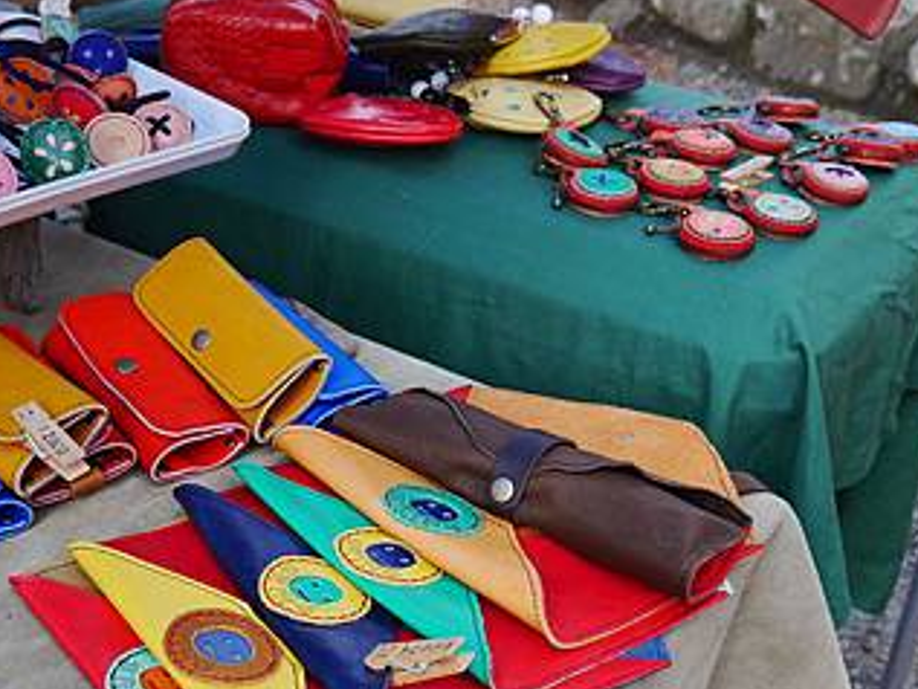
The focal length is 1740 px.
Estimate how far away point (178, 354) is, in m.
0.81
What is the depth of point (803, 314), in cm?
90.9
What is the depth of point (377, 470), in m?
0.75
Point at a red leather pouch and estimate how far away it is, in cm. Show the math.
Location: (143, 386)
Edges: (65, 305), (221, 464)
Apparent size = √((221 - 65)² + (464 - 305)²) = 223 px
Physical size ≈ 10.1 cm
Depth = focal length · physical size / apparent size = 1740 · 10.1 / 223 = 78.8 cm
